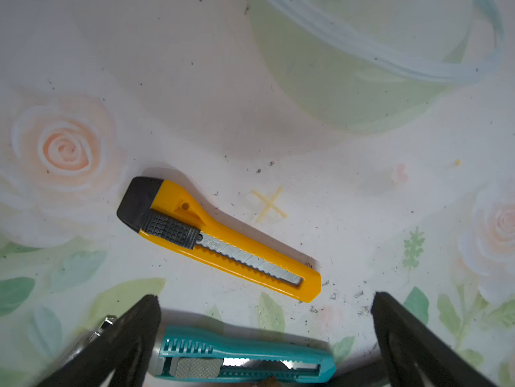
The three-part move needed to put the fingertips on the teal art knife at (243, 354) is 18 mm left, 92 mm down and 31 mm forward.
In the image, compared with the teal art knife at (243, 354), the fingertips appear higher.
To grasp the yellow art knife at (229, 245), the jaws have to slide left.
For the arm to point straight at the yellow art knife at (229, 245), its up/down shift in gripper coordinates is 22 mm down.
